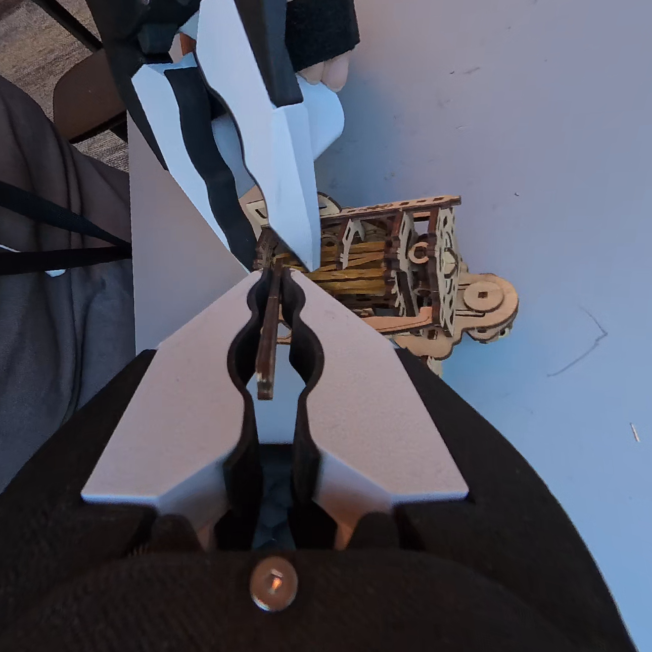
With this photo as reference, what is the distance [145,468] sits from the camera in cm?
6.6

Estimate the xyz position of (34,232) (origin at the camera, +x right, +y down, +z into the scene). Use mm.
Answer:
(-202, -65, 249)

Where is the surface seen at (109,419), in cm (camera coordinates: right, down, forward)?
(-4.3, 1.8, 7.4)

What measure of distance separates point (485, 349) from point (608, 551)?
9.7 centimetres

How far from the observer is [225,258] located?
255mm

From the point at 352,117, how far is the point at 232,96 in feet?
0.401

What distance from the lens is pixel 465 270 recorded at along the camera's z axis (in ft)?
0.558

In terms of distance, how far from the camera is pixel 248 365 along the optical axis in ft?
0.340

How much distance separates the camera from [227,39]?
0.408 ft

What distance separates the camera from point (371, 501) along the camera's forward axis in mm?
68

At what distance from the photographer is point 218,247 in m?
0.257

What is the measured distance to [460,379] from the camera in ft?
0.700

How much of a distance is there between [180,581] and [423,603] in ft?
0.098

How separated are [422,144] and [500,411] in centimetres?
14.7

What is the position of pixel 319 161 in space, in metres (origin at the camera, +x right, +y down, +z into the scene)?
(-0.006, -0.102, 0.241)

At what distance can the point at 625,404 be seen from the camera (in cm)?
19.5

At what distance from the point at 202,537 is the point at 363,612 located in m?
0.039
